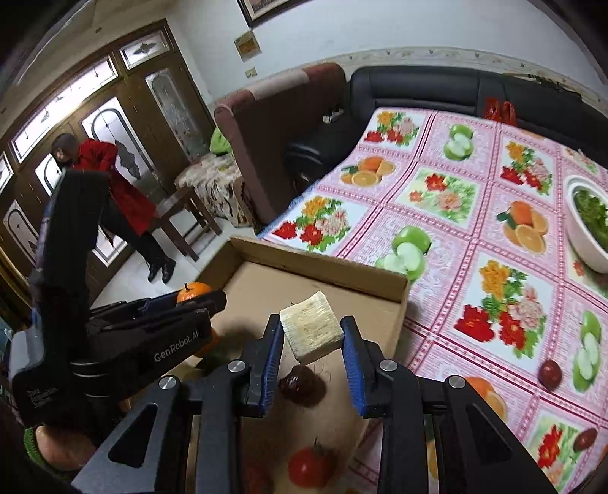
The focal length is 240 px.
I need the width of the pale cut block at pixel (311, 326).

2.7 cm

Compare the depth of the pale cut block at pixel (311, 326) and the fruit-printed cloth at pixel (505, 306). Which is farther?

the fruit-printed cloth

